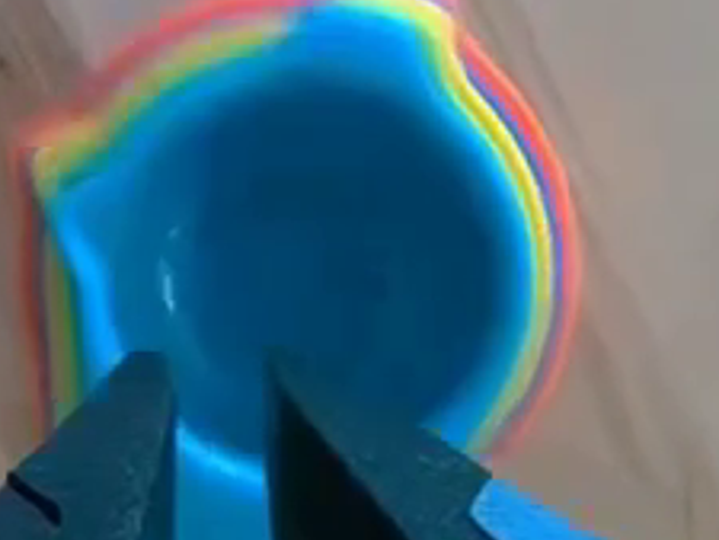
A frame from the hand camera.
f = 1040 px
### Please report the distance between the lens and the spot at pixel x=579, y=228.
0.223 m

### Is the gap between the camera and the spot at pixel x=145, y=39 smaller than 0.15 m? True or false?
false

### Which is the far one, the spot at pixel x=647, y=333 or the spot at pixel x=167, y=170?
the spot at pixel x=647, y=333

